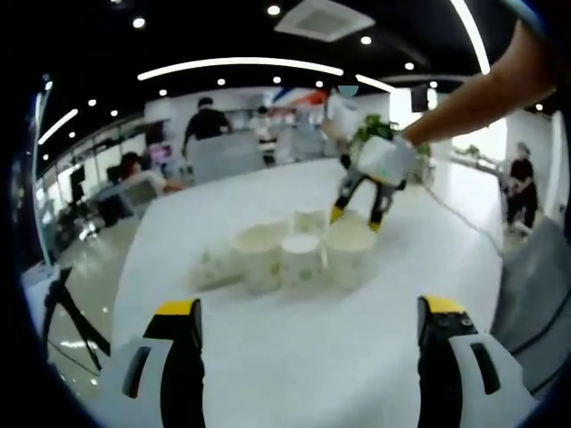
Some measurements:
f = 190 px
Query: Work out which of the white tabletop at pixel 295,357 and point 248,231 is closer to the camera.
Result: The white tabletop at pixel 295,357.
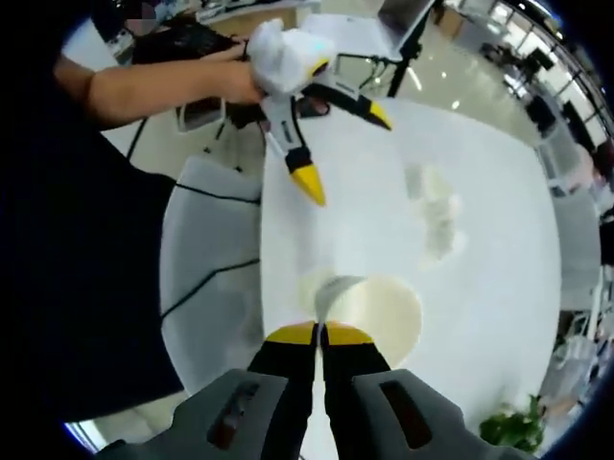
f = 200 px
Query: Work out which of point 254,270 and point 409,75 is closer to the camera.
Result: Point 254,270.
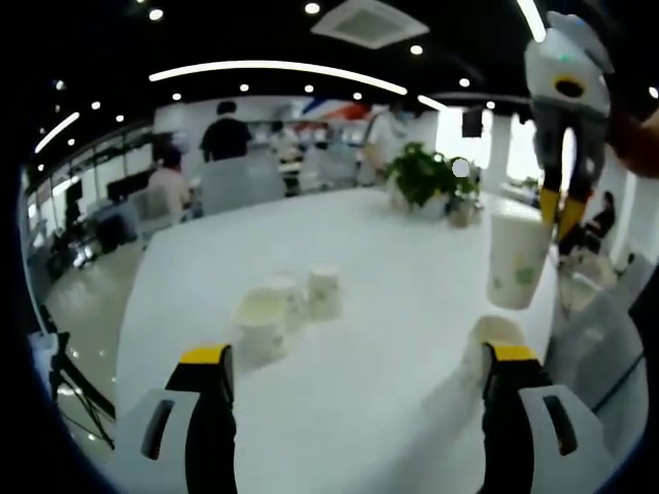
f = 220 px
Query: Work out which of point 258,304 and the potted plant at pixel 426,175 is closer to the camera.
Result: Point 258,304.
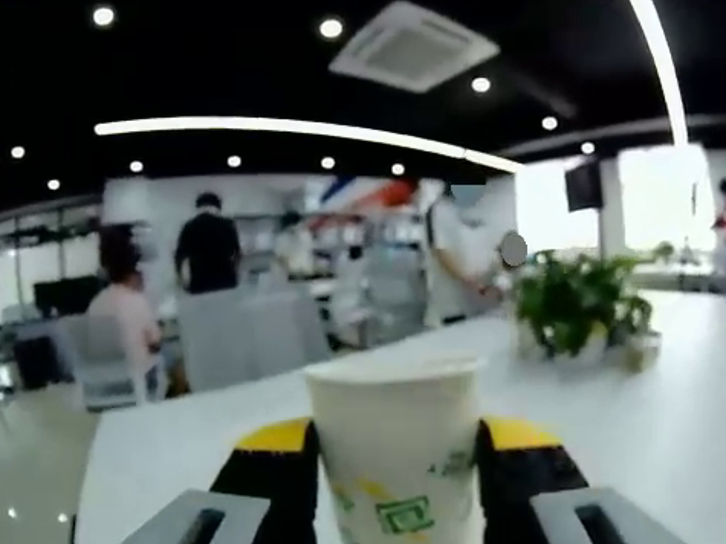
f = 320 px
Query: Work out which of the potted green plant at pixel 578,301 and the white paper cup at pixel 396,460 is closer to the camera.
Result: The white paper cup.
